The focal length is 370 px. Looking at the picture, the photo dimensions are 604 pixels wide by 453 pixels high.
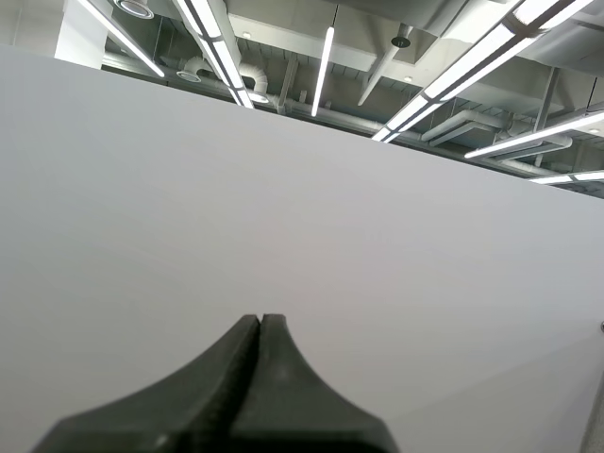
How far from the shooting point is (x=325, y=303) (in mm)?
444

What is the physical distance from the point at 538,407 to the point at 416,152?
0.361 meters

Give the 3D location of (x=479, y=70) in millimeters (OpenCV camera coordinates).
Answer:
(1147, -1047, 2370)

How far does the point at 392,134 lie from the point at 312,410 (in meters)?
4.458

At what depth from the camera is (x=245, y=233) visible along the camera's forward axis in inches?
17.14

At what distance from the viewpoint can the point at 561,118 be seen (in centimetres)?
379.0

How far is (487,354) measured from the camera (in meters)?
0.456

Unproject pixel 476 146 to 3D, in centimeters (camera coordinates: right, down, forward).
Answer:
(240.1, -116.9, 508.5)

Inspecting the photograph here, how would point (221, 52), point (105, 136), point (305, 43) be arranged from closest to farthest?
point (105, 136) < point (221, 52) < point (305, 43)

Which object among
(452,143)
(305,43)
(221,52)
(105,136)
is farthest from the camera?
(452,143)

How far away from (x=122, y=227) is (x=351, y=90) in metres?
4.785

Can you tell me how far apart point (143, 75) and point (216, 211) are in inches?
189.79

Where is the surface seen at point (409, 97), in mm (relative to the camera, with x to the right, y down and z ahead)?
(1396, -1770, 4856)

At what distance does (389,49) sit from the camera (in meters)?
3.503

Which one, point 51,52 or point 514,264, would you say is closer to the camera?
point 514,264

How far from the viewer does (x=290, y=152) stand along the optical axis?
434mm

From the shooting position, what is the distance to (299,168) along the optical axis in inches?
17.11

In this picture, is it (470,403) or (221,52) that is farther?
(221,52)

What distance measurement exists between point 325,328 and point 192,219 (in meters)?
0.207

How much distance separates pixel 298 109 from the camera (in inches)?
188.69

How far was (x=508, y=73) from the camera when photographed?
3.600 m

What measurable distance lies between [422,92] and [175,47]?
307.9cm
